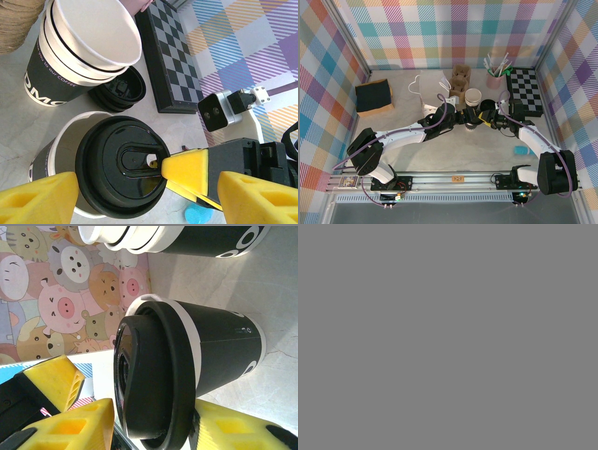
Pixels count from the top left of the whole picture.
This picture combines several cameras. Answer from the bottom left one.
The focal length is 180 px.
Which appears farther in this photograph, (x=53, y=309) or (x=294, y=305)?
(x=53, y=309)

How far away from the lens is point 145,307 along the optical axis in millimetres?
114

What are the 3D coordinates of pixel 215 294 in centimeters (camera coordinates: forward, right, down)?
(20.8, 7.8, -5.0)

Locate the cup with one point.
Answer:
(218, 345)

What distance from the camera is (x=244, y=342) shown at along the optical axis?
0.459ft

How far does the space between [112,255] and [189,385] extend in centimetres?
27.5

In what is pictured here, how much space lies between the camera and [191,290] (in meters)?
0.240

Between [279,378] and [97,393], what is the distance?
66.6cm

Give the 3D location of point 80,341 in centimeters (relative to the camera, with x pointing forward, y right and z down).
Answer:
(24.5, -8.9, 0.4)

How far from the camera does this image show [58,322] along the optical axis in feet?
0.759

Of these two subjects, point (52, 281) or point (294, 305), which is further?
point (52, 281)

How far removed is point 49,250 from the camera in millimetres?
242

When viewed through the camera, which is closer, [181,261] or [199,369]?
[199,369]

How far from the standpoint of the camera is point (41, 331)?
22.0 cm

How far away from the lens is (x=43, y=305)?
225mm

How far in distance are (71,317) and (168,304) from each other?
0.580ft

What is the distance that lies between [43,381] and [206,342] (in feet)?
0.514

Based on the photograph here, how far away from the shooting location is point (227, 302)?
0.195 m
